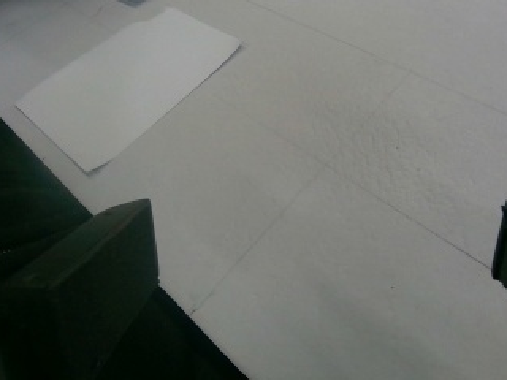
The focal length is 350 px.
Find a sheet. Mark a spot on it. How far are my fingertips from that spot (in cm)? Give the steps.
Where the fingertips would meet: at (319, 209), depth ~ 11.2 cm
Sheet: at (127, 84), depth ~ 25.2 cm
Ahead = object depth - fingertip depth = 25.2 - 11.2 = 14.0 cm
Right of the fingertips ~ -13.0 cm
Down from the fingertips ~ -8.4 cm
Distance = sqrt(ahead**2 + right**2 + down**2) = sqrt(14.0**2 + (-13.0)**2 + (-8.4)**2) = 20.9 cm
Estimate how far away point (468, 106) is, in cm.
21.0
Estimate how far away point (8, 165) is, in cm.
22.9
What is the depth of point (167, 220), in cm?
19.3
